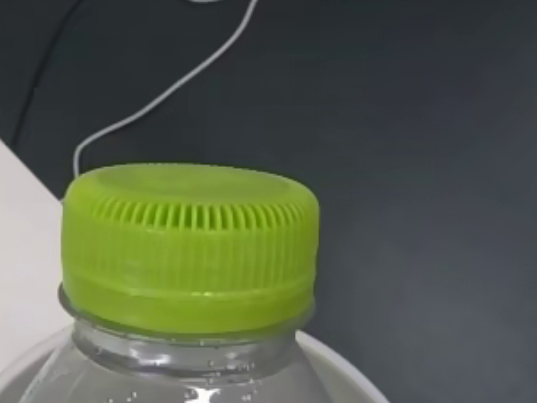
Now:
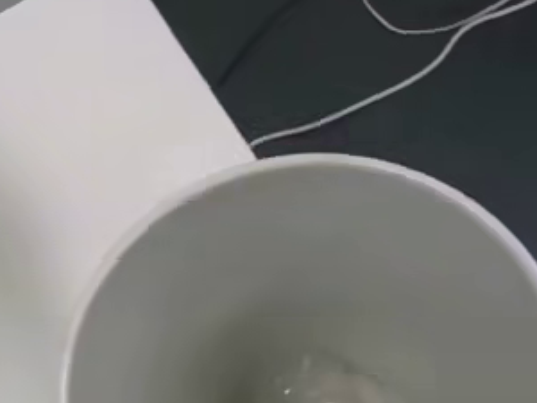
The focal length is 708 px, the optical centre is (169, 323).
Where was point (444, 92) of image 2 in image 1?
[256, 56]
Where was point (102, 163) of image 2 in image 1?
out of view
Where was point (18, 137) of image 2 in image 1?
out of view
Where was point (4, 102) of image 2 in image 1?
out of view
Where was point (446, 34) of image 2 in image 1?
out of view
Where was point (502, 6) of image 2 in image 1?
out of view
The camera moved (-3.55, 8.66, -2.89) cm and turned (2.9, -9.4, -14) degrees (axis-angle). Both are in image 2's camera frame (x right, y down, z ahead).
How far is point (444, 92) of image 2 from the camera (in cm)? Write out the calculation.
In image 1: (256, 56)
Lens distortion: small
Corrected for the turn = (256, 56) rotated by (-2.9, 9.4, 14) degrees = (434, 130)
Parallax in y = 130 − 92 = 38 px
Pixels from centre = 130 − 323 = -193 px
Depth = (focal length × move down − pixels from centre × move ahead) ÷ parallax = (708 × 8.66 − (-193) × (-2.89)) ÷ 38 = (6131.28 − 557.77) ÷ 38 = 5573.51 ÷ 38 = 146.7 cm
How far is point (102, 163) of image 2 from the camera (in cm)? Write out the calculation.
In image 1: out of view, so can't triangulate
Depth by eye ≈ 64.4 cm
